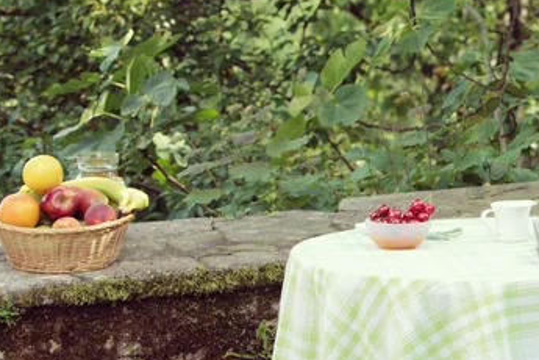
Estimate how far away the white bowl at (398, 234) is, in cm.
278.5
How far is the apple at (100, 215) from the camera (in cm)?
344.3
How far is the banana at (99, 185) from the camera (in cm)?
358.7
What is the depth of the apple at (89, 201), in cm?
348.2
